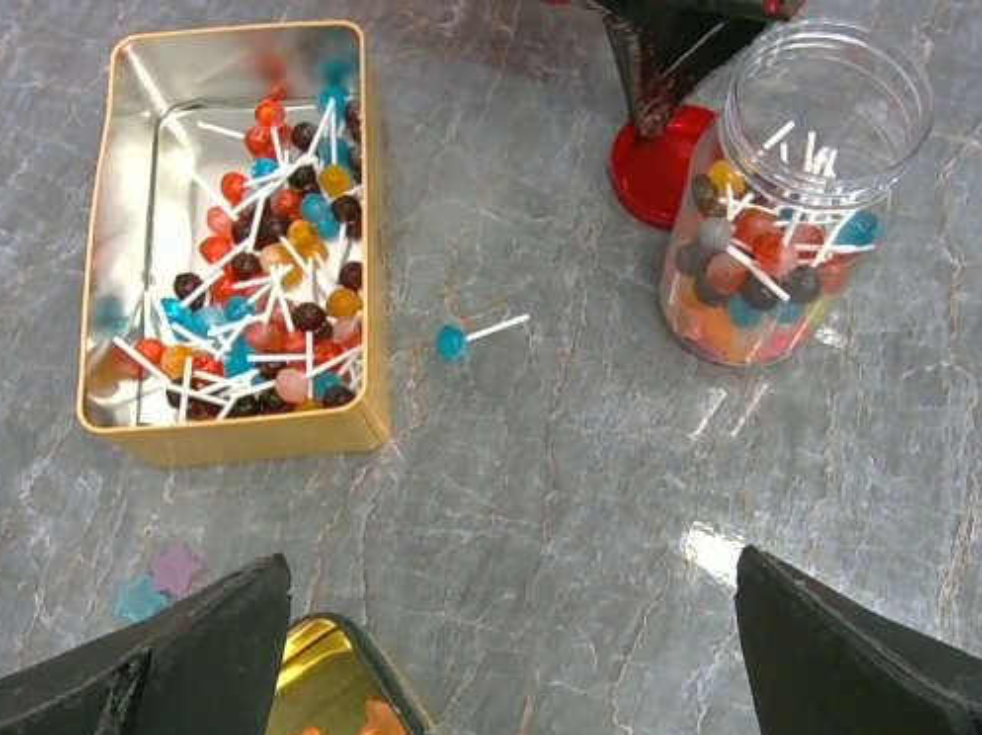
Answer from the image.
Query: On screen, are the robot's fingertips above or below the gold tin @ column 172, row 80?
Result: Below.
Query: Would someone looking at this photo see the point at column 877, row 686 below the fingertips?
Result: Yep.
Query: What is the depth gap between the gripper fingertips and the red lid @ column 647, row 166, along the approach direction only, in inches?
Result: ~10.7 in.
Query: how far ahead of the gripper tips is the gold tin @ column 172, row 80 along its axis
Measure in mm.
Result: ~303 mm.
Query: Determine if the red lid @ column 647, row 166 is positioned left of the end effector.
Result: Nope.
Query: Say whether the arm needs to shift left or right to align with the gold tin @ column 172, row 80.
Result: Left.
